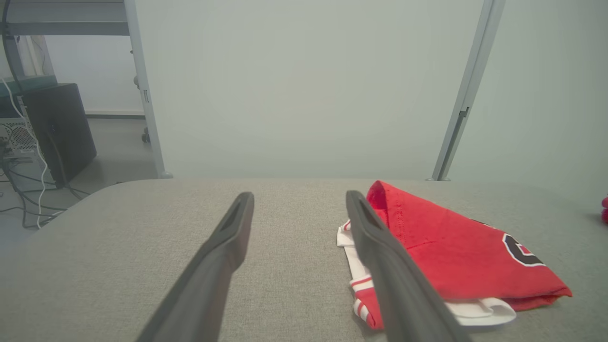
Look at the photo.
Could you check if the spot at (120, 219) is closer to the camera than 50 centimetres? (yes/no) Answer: yes
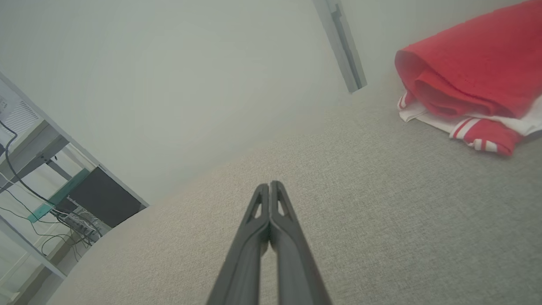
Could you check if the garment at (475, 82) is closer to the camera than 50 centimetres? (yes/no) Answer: yes
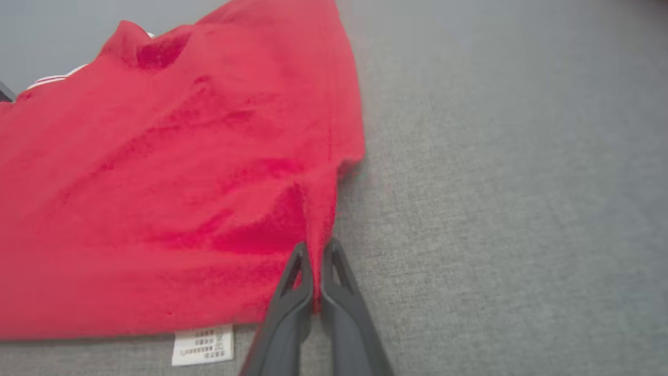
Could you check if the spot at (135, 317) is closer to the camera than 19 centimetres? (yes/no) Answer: yes
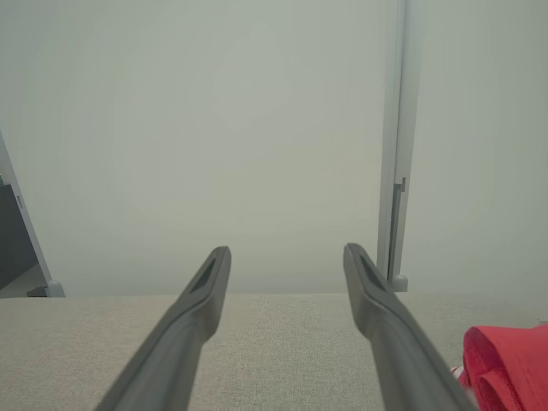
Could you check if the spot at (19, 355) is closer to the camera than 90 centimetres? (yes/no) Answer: yes
